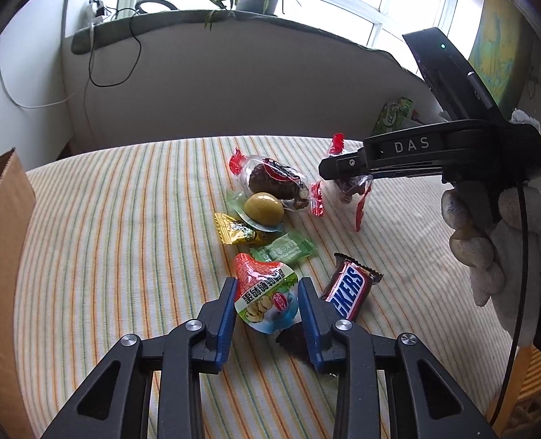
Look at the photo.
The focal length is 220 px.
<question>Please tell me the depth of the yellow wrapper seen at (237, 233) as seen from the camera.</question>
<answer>0.14 metres.</answer>
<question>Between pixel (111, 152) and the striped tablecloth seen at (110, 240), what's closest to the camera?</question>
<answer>The striped tablecloth seen at (110, 240).</answer>
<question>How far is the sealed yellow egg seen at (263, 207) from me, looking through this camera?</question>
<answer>0.15 metres.</answer>
